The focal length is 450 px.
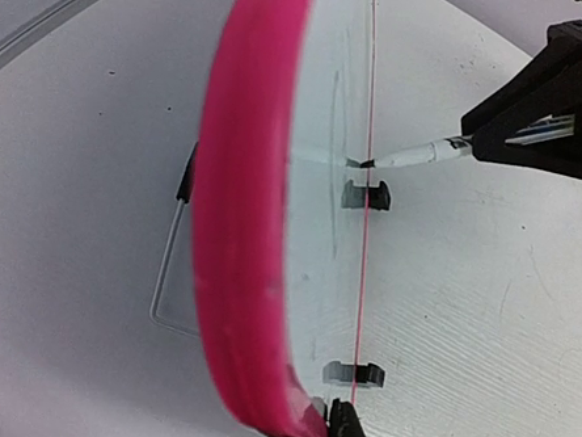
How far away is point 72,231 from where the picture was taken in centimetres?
31.7

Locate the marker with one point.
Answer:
[417, 155]

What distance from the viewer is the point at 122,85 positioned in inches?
15.46

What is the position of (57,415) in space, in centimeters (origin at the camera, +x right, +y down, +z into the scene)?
(-15.8, 13.3, 25.4)

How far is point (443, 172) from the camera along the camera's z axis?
0.437 meters

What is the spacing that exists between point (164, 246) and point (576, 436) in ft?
1.336

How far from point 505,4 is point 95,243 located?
2.205 feet

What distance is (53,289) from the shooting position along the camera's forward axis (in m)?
0.293

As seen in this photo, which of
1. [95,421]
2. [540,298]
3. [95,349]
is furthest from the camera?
[540,298]

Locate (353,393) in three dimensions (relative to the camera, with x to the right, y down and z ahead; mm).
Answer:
(44, 129, 310)

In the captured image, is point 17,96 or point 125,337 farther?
point 17,96

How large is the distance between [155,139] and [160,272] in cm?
12.1

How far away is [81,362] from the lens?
0.275 m

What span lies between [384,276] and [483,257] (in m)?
0.111

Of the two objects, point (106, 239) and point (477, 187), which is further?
point (477, 187)

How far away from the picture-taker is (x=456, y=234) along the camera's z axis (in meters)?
0.403

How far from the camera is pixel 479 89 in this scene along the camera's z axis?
0.525 meters

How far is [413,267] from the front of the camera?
1.231 feet
